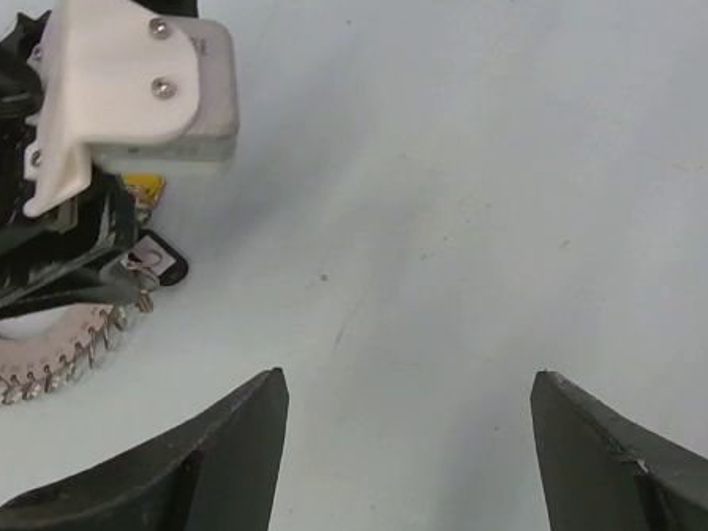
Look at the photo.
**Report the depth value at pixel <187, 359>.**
353 millimeters

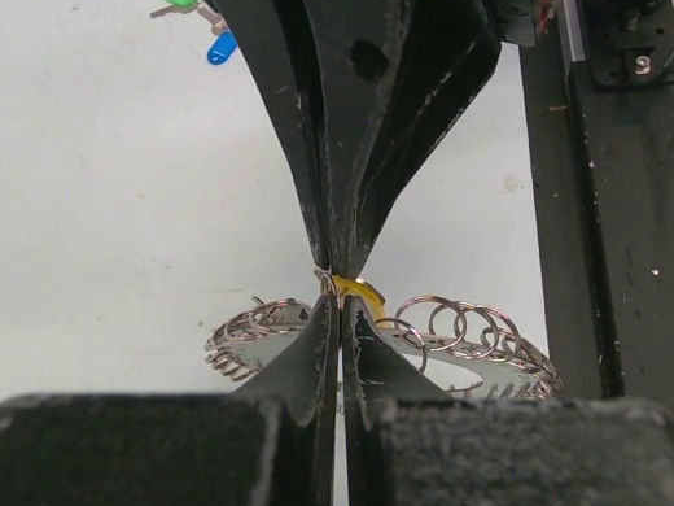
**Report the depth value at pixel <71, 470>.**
32 millimeters

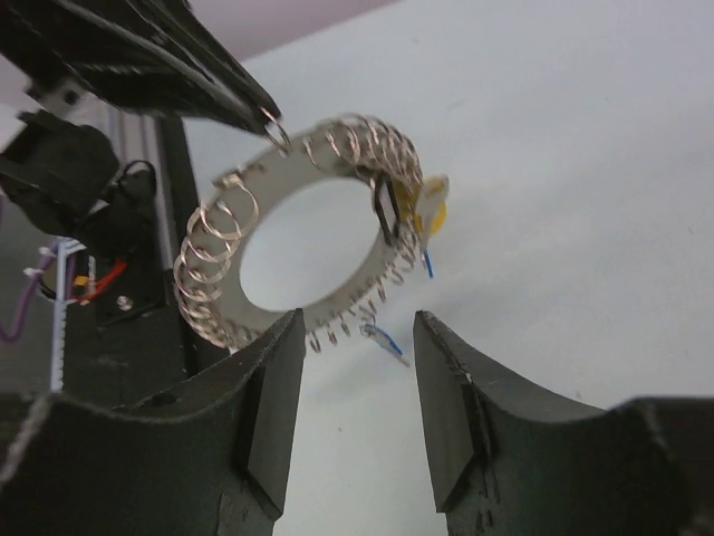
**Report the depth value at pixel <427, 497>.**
304 millimeters

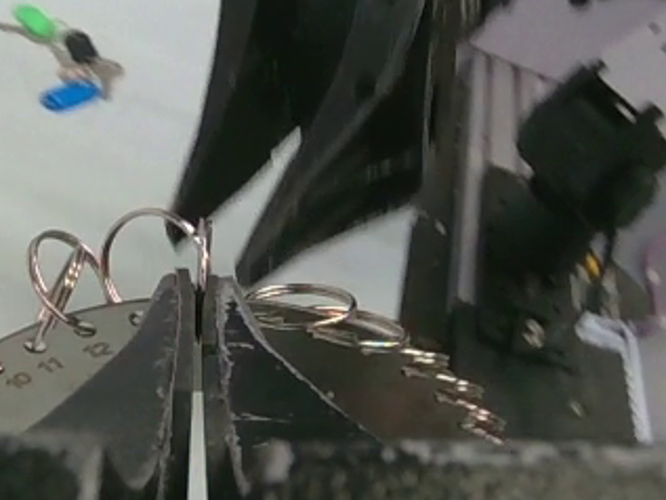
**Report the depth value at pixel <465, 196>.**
676 millimeters

